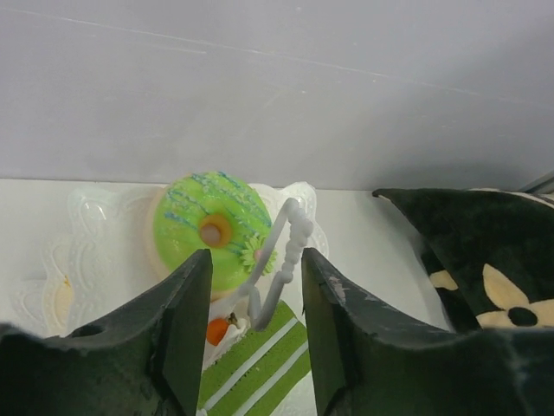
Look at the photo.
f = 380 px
Query: Imagine someone sliding the white three-tier stand at [96, 225] over to the green donut at [205, 225]. Right or left, in the image?
Result: Right
Query: From the gripper's fingertips, is the green striped cake at [278, 355] farther than 0.2 m away in a straight line?
Result: No
Query: The green donut at [205, 225] won't move. To reach it, does the green striped cake at [278, 355] go up or down in the image?
Result: Up
